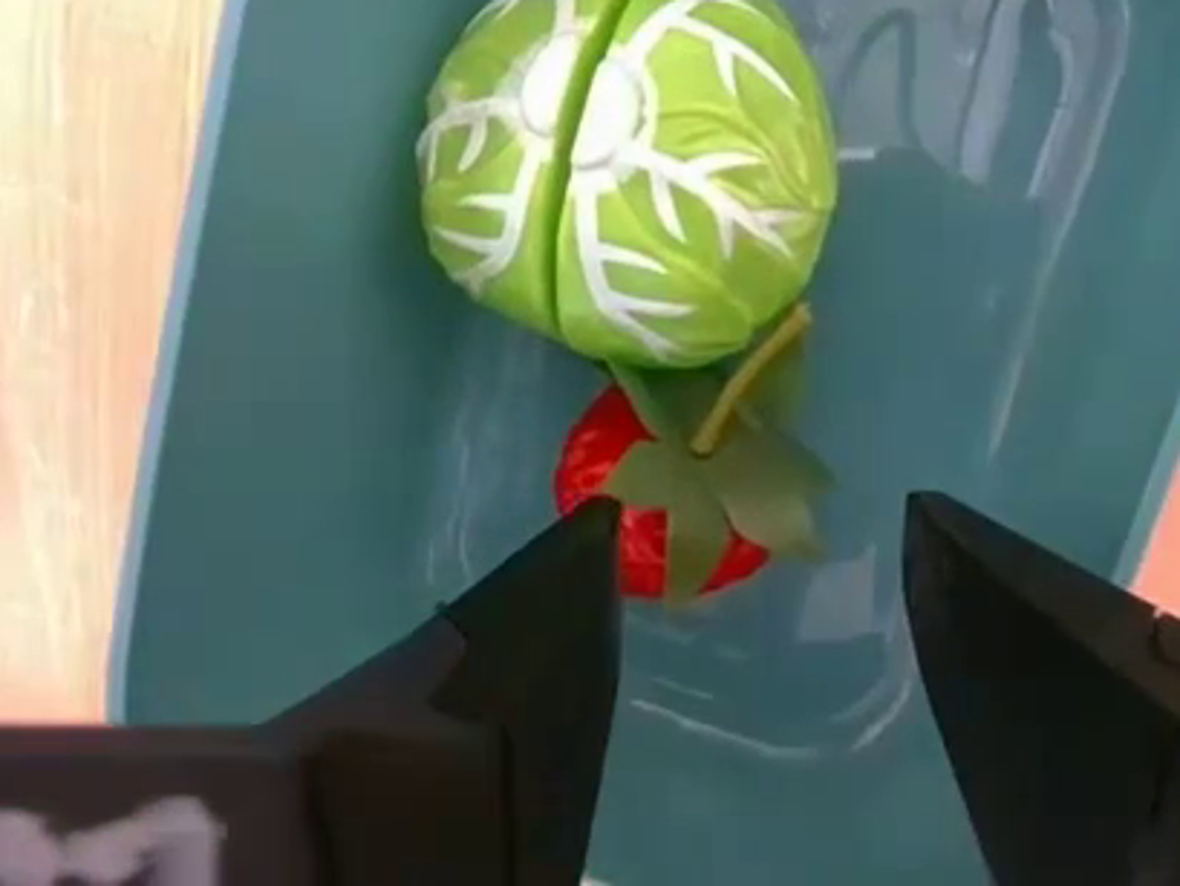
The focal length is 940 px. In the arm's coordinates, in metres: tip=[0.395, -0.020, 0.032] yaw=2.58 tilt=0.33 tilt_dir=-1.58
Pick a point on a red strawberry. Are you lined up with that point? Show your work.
Red strawberry: at (650, 523)
Where the gripper would land: (771, 498)
Gap right in the image ≈ -0.015 m
Gap up in the image ≈ -0.002 m
Image right, in the arm's axes = (cos(yaw), sin(yaw)) = (cos(2.58), sin(2.58)) = (-0.846, 0.533)
Image up, in the arm's axes = (-sin(yaw), cos(yaw)) = (-0.533, -0.846)
Move = gap right × image right + gap up × image up = -0.015 × (-0.846, 0.533) + (-0.002) × (-0.533, -0.846) = (0.014, -0.006) m
Target = tip + move = (0.395, -0.020) + (0.014, -0.006) = (0.409, -0.026) m
Length of the move = √(0.014² + (-0.006)²) = 0.015 m
Lined up (within 0.02 m)? 0.015 < 0.02, so yes
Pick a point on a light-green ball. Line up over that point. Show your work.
Light-green ball: at (621, 151)
Where the gripper would land: (771, 498)
Gap right in the image ≈ -0.014 m
Gap up in the image ≈ 0.042 m
Image right, in the arm's axes = (cos(yaw), sin(yaw)) = (cos(2.58), sin(2.58)) = (-0.846, 0.533)
Image up, in the arm's axes = (-sin(yaw), cos(yaw)) = (-0.533, -0.846)
Move = gap right × image right + gap up × image up = -0.014 × (-0.846, 0.533) + 0.042 × (-0.533, -0.846) = (-0.011, -0.043) m
Target = tip + move = (0.395, -0.020) + (-0.011, -0.043) = (0.384, -0.063) m
Length of the move = √((-0.011)² + (-0.043)²) = 0.044 m
Lined up before moving (within 0.02 m)? 0.044 ≥ 0.02, so no
